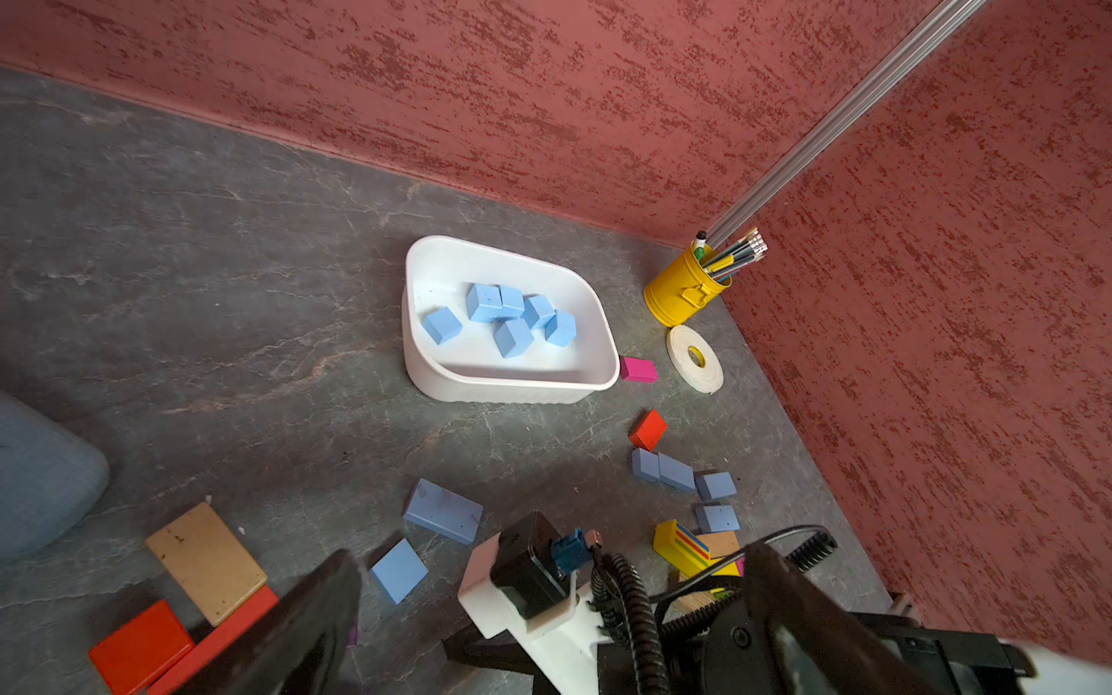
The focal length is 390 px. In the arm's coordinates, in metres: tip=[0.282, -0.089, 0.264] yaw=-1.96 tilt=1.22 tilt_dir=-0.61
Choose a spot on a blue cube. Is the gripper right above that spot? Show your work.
Blue cube: at (511, 336)
Where the gripper would land: (358, 645)
Gap right in the picture ≈ 0.077 m
Gap up in the picture ≈ 0.264 m
Picture right, in the arm's axes = (cos(yaw), sin(yaw)) = (cos(-1.96), sin(-1.96)) = (-0.379, -0.925)
Picture up, in the arm's axes = (-sin(yaw), cos(yaw)) = (0.925, -0.379)
Move = gap right · picture right + gap up · picture up = 0.077 · (-0.379, -0.925) + 0.264 · (0.925, -0.379) = (0.215, -0.171) m
Target = tip + move = (0.282, -0.089) + (0.215, -0.171) = (0.497, -0.260) m
Distance to move = √(0.215² + (-0.171)²) = 0.275 m
Lined up (within 0.02 m)? 0.275 ≥ 0.02, so no
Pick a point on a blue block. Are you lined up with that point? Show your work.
Blue block: at (438, 510)
Where the gripper would land: (358, 645)
Gap right in the picture ≈ 0.034 m
Gap up in the picture ≈ 0.085 m
Picture right, in the arm's axes = (cos(yaw), sin(yaw)) = (cos(-1.96), sin(-1.96)) = (-0.379, -0.925)
Picture up, in the arm's axes = (-sin(yaw), cos(yaw)) = (0.925, -0.379)
Move = gap right · picture right + gap up · picture up = 0.034 · (-0.379, -0.925) + 0.085 · (0.925, -0.379) = (0.066, -0.064) m
Target = tip + move = (0.282, -0.089) + (0.066, -0.064) = (0.348, -0.153) m
Distance to move = √(0.066² + (-0.064)²) = 0.092 m
Lined up (within 0.02 m)? 0.092 ≥ 0.02, so no
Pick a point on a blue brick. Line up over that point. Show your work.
Blue brick: at (442, 324)
Where the gripper would land: (358, 645)
Gap right in the picture ≈ 0.003 m
Gap up in the picture ≈ 0.257 m
Picture right, in the arm's axes = (cos(yaw), sin(yaw)) = (cos(-1.96), sin(-1.96)) = (-0.379, -0.925)
Picture up, in the arm's axes = (-sin(yaw), cos(yaw)) = (0.925, -0.379)
Move = gap right · picture right + gap up · picture up = 0.003 · (-0.379, -0.925) + 0.257 · (0.925, -0.379) = (0.237, -0.100) m
Target = tip + move = (0.282, -0.089) + (0.237, -0.100) = (0.519, -0.189) m
Distance to move = √(0.237² + (-0.100)²) = 0.257 m
Lined up before the move (within 0.02 m)? 0.257 ≥ 0.02, so no
